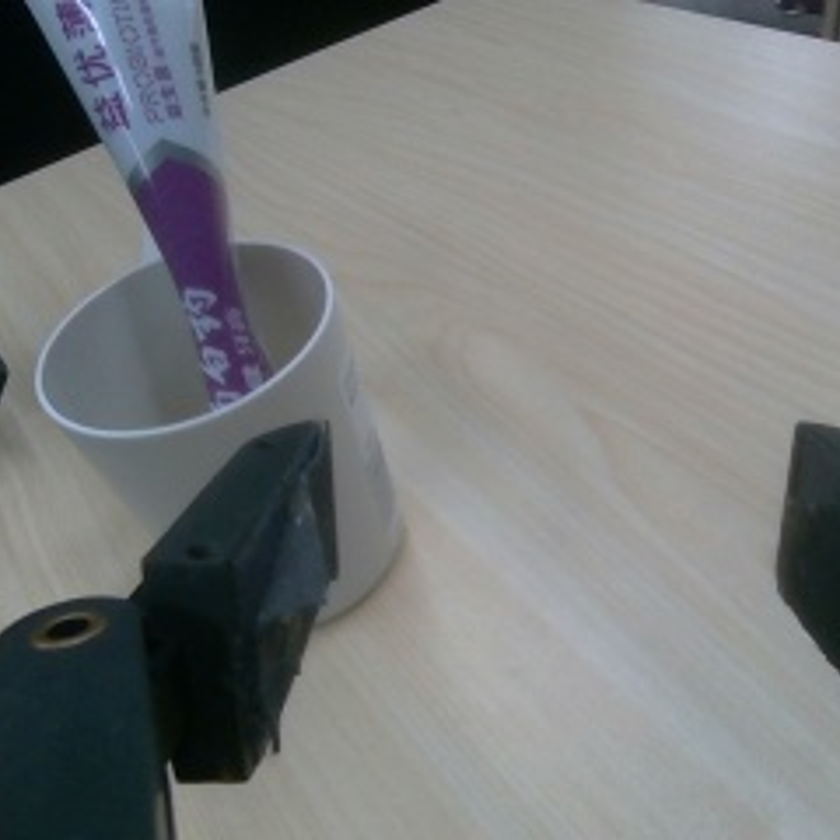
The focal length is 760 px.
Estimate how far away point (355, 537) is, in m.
0.224
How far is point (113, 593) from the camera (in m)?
0.259
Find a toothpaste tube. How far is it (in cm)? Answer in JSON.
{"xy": [127, 43], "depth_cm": 17.3}
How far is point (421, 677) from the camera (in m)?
0.223
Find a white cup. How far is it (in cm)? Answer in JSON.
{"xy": [120, 393], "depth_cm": 21.7}
